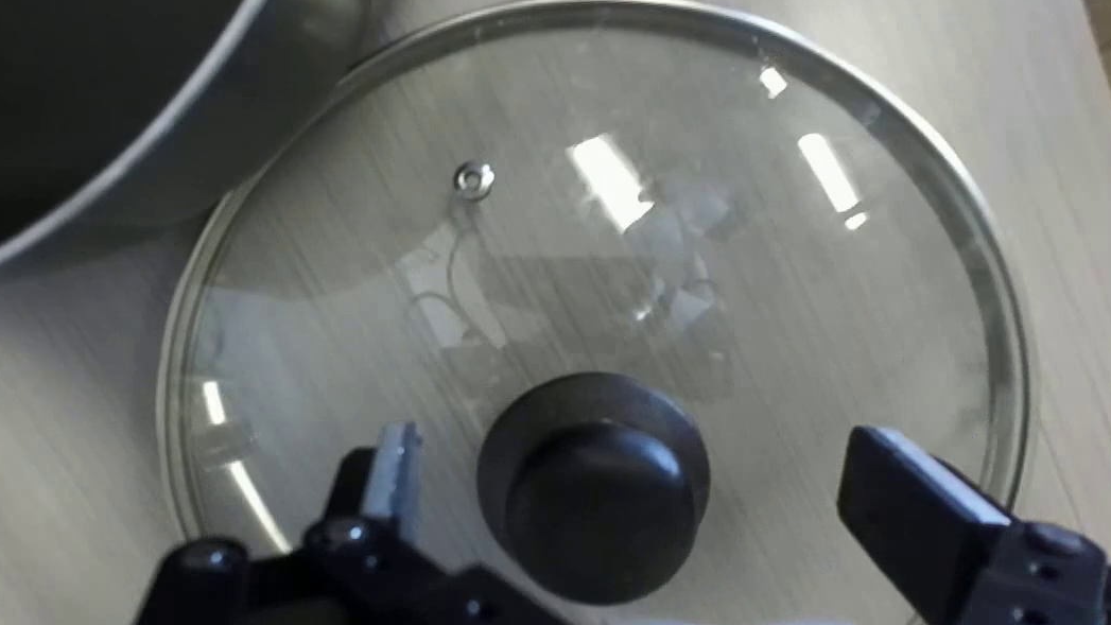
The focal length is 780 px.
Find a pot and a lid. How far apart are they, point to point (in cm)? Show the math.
Pot: at (29, 108), depth ≈ 22.4 cm
Lid: at (600, 188), depth ≈ 22.1 cm
Gap in the image plane ≈ 16.5 cm
Depth gap = 22.4 − 22.1 = 0.3 cm
Straight-line distance = √(gap in the image plane² + depth gap²) = √(16.5² + 0.3²) = 16.5 cm
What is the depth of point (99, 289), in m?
0.234
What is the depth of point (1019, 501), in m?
0.227
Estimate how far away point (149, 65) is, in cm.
21.9
